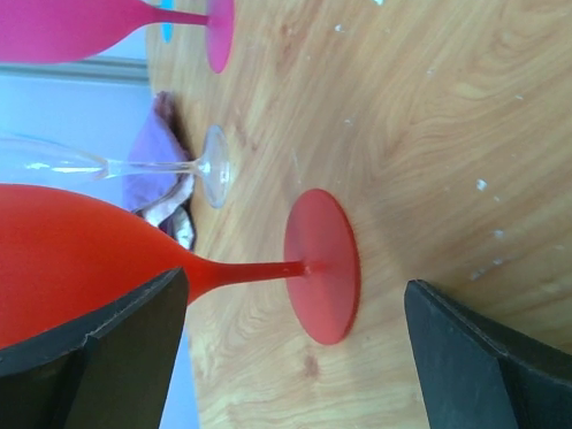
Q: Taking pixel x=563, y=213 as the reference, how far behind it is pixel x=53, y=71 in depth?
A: 62.8 cm.
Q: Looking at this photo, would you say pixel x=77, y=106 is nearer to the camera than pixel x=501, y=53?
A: No.
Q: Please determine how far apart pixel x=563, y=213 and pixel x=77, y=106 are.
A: 76.3 cm.
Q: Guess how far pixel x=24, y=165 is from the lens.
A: 33.2 cm.
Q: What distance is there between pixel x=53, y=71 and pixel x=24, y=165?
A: 47.6 cm.
